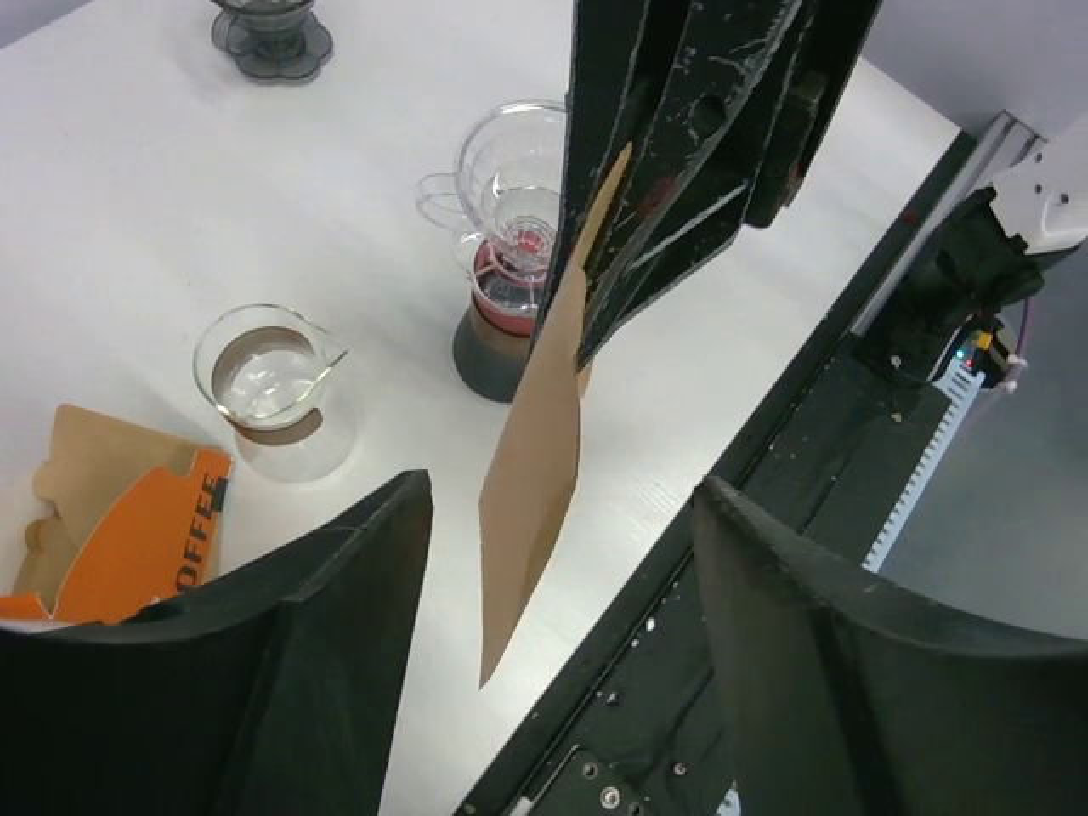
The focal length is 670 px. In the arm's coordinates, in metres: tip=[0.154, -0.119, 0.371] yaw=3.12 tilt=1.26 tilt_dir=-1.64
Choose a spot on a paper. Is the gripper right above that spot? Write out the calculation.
Paper: at (531, 480)
Spot straight below the gripper: (552, 501)
Gap right in the image ≈ -0.004 m
Gap up in the image ≈ 0.008 m
Image right, in the arm's axes = (cos(yaw), sin(yaw)) = (cos(3.12), sin(3.12)) = (-1.000, 0.022)
Image up, in the arm's axes = (-sin(yaw), cos(yaw)) = (-0.022, -1.000)
Move = gap right × image right + gap up × image up = -0.004 × (-1.000, 0.022) + 0.008 × (-0.022, -1.000) = (0.004, -0.008) m
New position = tip + move = (0.154, -0.119) + (0.004, -0.008) = (0.158, -0.127) m
Distance to move = √(0.004² + (-0.008)²) = 0.009 m
Lined up (within 0.02 m)? 0.009 < 0.02, so yes
